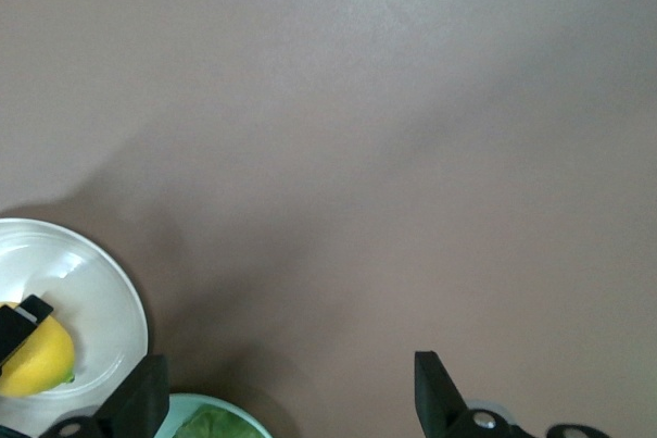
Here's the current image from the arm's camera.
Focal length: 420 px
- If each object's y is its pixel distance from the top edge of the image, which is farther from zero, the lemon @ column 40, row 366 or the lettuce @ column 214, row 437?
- The lettuce
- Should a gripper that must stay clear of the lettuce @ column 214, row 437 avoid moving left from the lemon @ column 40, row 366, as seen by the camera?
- No
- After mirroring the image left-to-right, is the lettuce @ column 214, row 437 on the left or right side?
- Right
